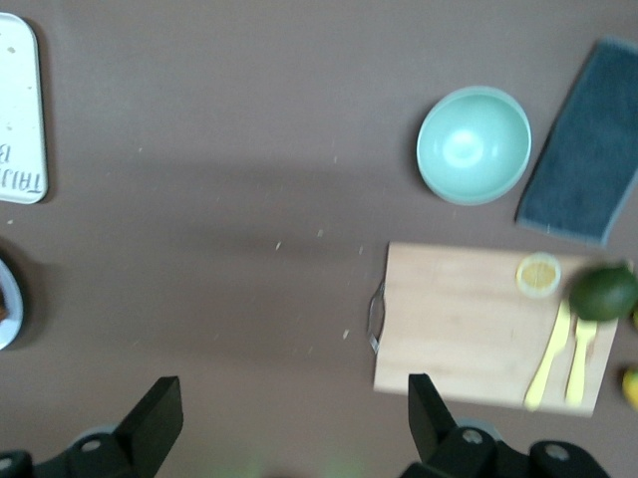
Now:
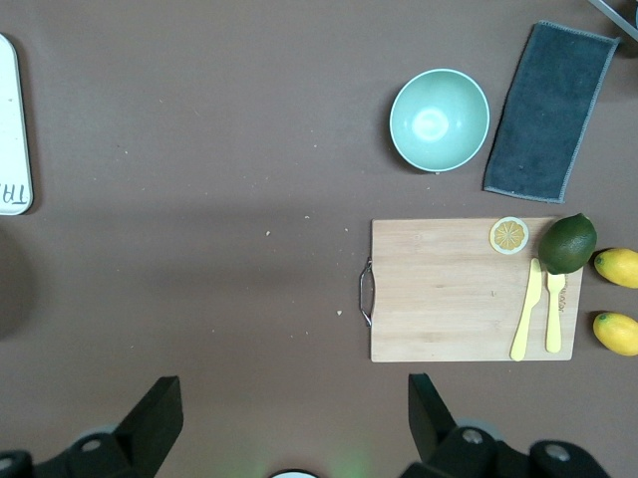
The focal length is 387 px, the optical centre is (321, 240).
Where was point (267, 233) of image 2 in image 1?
[278, 246]
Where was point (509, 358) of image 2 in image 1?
[523, 402]
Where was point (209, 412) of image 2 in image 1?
[207, 415]
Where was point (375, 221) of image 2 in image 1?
[392, 244]
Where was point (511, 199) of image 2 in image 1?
[546, 237]
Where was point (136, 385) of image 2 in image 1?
[137, 380]
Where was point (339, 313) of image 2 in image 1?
[345, 334]
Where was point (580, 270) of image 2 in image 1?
[615, 322]
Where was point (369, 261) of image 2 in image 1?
[382, 285]
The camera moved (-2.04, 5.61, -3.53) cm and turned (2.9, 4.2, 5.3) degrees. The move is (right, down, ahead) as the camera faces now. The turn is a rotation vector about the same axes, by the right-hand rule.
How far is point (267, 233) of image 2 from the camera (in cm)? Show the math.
In image 1: (278, 246)
Lens distortion: small
With the camera's turn undone = (278, 246) rotated by (-2.9, -4.2, -5.3) degrees = (251, 271)
Disparity in y = 271 - 233 = 38 px
Pixels from centre = 271 - 240 = 31 px
Depth = (focal length * move down - pixels from centre * move ahead) / disparity = (387 * 5.61 - 31 * (-3.53)) / 38 = (2171.07 - (-109.43)) / 38 = 2280.5 / 38 = 60.0 cm
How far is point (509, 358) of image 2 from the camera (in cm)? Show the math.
In image 1: (523, 402)
Lens distortion: small
With the camera's turn undone = (523, 402) rotated by (-2.9, -4.2, -5.3) degrees = (507, 401)
Disparity in y = 401 - 358 = 43 px
Pixels from centre = 401 - 240 = 161 px
Depth = (focal length * move down - pixels from centre * move ahead) / disparity = (387 * 5.61 - 161 * (-3.53)) / 43 = (2171.07 - (-568.33)) / 43 = 2739.4 / 43 = 63.7 cm
